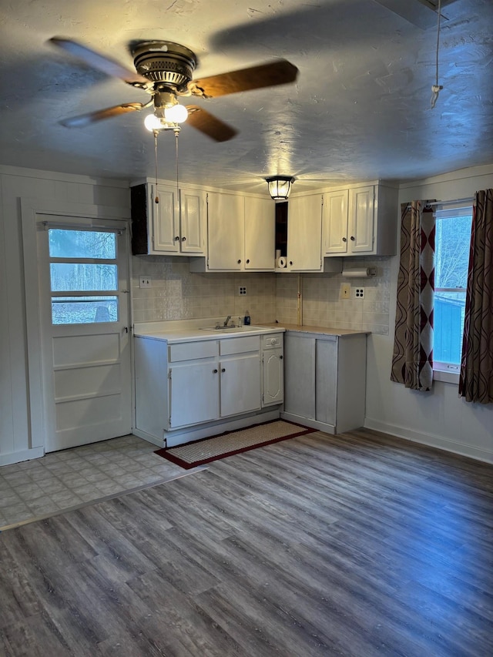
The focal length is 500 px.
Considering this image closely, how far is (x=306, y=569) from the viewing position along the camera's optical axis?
2.61 metres

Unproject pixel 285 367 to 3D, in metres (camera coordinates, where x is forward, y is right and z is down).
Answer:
(5.20, 0.40, 0.40)

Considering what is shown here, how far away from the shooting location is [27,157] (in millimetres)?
3596

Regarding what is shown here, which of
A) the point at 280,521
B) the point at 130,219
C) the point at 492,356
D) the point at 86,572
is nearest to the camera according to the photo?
the point at 86,572

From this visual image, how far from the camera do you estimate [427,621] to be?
2.21 metres

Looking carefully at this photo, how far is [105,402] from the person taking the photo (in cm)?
461

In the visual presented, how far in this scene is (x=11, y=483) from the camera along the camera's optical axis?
12.0 ft

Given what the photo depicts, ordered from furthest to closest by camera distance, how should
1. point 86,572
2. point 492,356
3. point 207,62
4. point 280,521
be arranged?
1. point 492,356
2. point 280,521
3. point 86,572
4. point 207,62

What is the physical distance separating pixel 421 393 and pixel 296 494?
171cm

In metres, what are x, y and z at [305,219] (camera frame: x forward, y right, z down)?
(5.12, 0.60, -1.12)

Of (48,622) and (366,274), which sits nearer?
(48,622)

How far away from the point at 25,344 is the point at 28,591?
2.14 m

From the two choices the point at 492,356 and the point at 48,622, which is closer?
the point at 48,622

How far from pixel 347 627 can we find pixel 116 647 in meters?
0.98

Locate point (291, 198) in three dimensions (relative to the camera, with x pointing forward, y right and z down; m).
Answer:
(5.25, 0.47, -1.36)

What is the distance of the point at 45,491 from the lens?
138 inches

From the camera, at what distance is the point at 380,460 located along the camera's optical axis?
13.5 feet

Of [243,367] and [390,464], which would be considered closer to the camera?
[390,464]

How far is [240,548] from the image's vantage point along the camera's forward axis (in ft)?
9.20

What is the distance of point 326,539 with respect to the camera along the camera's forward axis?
2.90 metres

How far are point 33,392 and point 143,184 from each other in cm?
200

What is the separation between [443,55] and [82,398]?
3.75 meters

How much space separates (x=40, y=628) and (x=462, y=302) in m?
3.74
